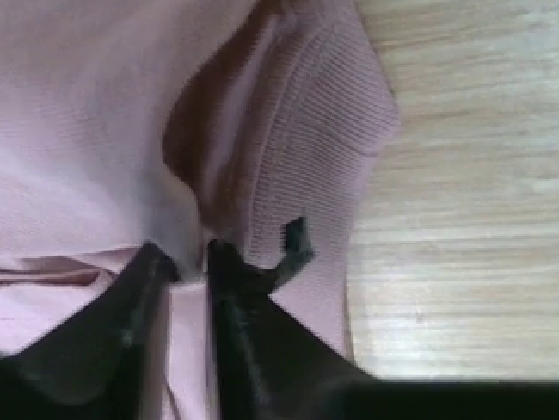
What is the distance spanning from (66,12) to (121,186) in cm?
3.5

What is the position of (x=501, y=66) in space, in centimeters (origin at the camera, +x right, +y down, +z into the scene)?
(4.0, -2.6, 12.5)

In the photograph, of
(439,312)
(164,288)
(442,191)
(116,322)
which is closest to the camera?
(116,322)

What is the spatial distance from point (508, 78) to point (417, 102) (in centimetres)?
1.6

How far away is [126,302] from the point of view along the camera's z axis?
10.2cm

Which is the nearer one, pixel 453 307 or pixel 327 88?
pixel 327 88

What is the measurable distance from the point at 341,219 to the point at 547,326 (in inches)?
2.23

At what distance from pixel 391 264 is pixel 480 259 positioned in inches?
0.75

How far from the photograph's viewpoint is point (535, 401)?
36 mm

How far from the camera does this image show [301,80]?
125 mm

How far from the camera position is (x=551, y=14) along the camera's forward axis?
0.12 meters

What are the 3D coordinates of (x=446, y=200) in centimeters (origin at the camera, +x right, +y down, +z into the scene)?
(3.4, -0.2, 14.5)

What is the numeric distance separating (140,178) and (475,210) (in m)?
0.07

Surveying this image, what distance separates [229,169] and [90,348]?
0.06 metres

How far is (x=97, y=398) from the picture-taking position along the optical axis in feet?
0.18

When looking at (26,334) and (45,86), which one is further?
(26,334)

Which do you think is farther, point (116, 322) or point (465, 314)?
point (465, 314)

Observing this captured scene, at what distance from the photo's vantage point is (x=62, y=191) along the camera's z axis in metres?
0.14

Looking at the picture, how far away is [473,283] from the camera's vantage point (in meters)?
0.16

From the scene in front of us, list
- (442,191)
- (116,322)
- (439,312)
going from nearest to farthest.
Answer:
(116,322) < (442,191) < (439,312)

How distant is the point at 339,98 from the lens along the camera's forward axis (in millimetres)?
128

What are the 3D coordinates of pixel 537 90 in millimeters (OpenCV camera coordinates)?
(47, -22, 127)

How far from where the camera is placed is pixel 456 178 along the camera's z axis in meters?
0.14
